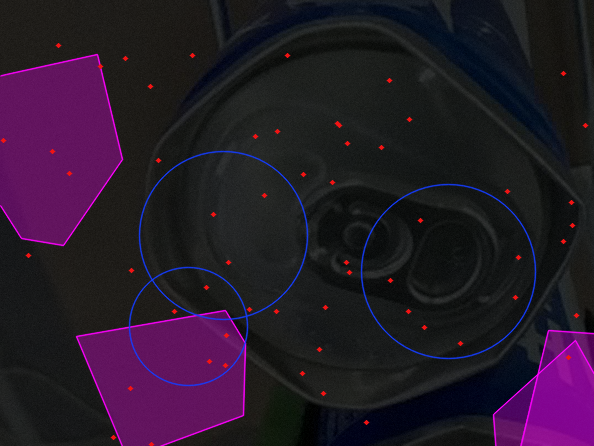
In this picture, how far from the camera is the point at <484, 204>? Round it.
The depth is 0.09 meters.
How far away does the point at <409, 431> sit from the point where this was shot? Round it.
Maybe 0.11 meters.
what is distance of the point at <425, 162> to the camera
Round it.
0.09 meters from the camera.
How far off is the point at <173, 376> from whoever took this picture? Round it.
Somewhere near 0.30 meters.
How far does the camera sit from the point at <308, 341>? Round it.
I'd say 0.10 meters.
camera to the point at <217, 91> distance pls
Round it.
That's 0.09 meters.
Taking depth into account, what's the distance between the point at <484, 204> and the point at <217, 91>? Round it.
Looks like 0.03 meters.
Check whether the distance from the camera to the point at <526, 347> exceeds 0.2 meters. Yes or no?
no
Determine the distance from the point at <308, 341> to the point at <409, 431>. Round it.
The distance is about 0.02 meters.
